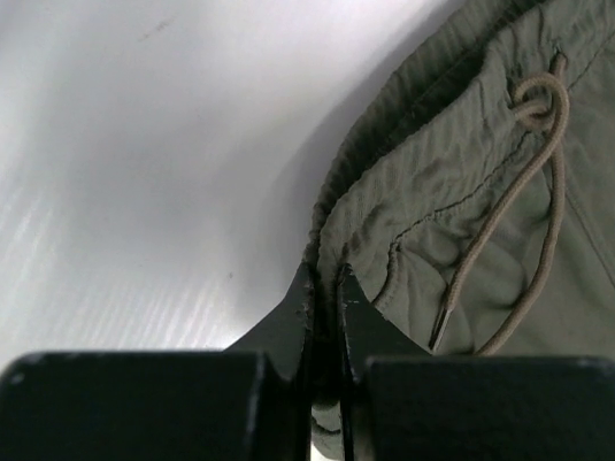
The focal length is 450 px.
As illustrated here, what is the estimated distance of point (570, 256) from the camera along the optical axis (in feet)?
0.795

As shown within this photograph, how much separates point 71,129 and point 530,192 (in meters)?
0.209

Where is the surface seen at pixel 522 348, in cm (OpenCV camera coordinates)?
(11.8, 6.5, 24.1)

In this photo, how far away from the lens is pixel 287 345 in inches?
3.30

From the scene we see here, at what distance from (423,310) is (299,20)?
0.453ft

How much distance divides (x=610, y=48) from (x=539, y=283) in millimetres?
132

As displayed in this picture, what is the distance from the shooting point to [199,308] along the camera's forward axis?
18.9 cm

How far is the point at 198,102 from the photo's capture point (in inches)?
6.86

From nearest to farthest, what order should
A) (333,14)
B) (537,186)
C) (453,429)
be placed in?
(453,429)
(333,14)
(537,186)

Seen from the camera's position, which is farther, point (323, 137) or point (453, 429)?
point (323, 137)

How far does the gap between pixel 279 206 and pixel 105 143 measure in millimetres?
71

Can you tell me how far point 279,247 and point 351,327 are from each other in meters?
0.106

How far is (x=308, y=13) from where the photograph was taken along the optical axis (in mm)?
182

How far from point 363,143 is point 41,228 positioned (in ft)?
0.413

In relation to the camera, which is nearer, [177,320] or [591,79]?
[177,320]

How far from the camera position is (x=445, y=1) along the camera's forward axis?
203 mm

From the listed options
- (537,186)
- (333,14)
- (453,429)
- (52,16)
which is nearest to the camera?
(453,429)

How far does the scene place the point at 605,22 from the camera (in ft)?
0.705

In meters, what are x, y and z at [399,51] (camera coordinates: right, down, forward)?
(0.042, -0.081, 0.199)

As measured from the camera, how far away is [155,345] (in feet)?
0.608

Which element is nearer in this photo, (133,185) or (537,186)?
(133,185)

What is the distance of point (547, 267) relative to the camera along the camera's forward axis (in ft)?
0.760

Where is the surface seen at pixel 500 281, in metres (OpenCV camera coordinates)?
(0.099, 0.026, 0.226)
